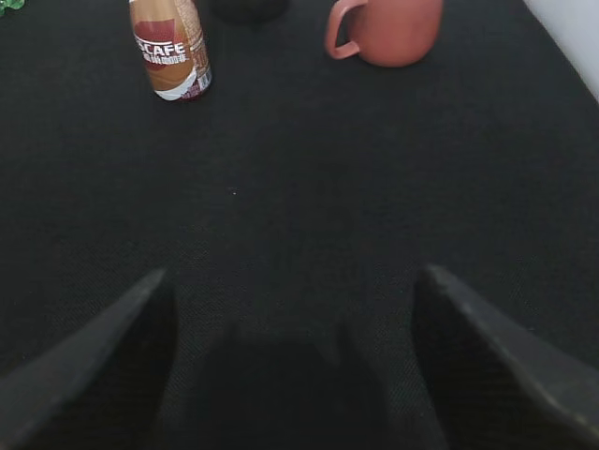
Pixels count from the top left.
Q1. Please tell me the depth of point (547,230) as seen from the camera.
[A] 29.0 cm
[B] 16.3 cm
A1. [A] 29.0 cm

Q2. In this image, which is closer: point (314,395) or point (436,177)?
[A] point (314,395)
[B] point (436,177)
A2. [A] point (314,395)

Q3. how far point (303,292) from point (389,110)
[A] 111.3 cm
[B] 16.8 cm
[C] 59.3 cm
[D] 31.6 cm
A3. [B] 16.8 cm

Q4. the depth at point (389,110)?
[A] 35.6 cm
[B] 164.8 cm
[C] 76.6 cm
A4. [A] 35.6 cm

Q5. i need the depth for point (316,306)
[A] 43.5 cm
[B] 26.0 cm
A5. [B] 26.0 cm

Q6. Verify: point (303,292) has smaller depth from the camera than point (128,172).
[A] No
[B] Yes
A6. [B] Yes

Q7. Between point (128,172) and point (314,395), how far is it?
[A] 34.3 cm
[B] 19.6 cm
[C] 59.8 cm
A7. [B] 19.6 cm

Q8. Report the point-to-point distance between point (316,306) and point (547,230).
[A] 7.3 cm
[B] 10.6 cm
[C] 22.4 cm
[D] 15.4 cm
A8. [D] 15.4 cm

